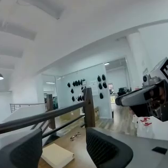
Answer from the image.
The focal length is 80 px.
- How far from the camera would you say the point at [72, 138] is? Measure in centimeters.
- approximately 70 centimeters
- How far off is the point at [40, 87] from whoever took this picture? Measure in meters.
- approximately 3.20 meters
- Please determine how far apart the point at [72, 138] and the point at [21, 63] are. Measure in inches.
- approximately 168 inches
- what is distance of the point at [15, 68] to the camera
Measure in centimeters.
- approximately 371 centimeters
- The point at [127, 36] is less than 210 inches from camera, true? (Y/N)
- Y
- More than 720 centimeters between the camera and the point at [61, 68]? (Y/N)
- N
